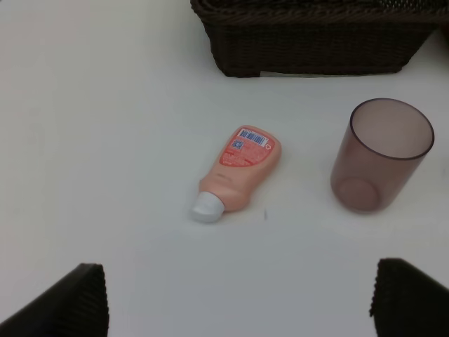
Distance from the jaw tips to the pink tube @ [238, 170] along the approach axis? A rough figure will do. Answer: roughly 278 millimeters
